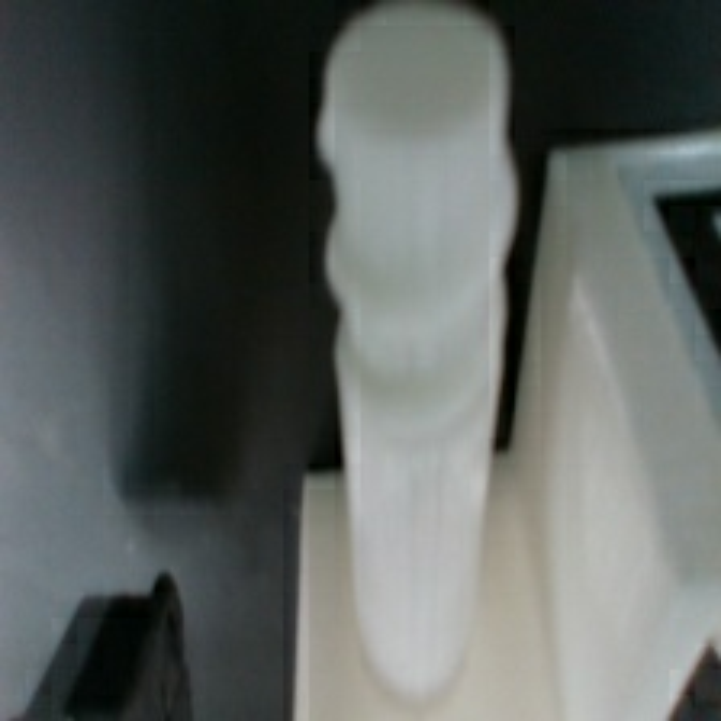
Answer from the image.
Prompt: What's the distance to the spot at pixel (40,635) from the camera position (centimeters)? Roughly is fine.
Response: 10 centimeters

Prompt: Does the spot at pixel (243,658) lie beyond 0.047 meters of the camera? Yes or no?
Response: yes

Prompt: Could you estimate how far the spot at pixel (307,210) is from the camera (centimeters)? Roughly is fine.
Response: 6 centimeters

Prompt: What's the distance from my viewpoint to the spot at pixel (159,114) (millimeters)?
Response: 57 millimeters

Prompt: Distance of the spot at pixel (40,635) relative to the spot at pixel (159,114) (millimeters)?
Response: 72 millimeters

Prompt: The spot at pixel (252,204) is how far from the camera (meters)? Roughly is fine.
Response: 0.06 meters

